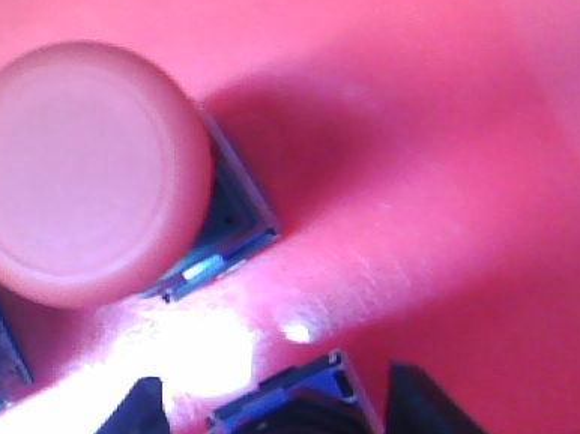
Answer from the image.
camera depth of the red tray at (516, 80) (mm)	175
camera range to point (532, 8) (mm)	176
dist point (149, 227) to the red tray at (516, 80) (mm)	108
